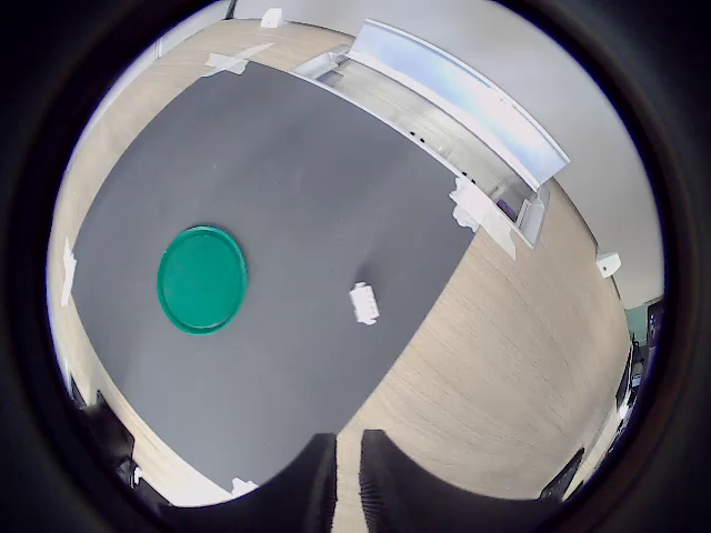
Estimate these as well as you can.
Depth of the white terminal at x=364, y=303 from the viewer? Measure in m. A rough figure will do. approximately 0.23 m
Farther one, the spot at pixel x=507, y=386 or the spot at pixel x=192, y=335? the spot at pixel x=507, y=386
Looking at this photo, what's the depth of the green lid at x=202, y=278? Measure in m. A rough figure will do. approximately 0.22 m
